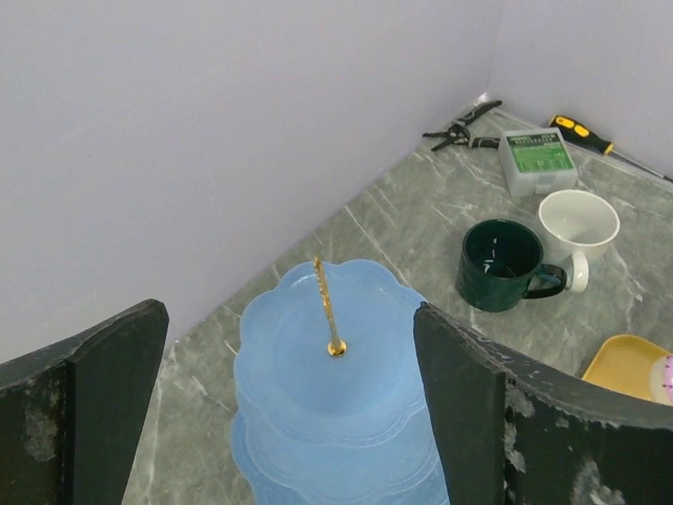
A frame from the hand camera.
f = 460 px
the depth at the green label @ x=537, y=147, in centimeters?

67.6 centimeters

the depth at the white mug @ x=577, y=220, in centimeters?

56.6 centimeters

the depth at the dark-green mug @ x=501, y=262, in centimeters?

58.2 centimeters

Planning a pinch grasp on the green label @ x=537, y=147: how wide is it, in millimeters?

76 millimeters

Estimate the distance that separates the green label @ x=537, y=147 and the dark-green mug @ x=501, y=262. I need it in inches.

8.5 inches

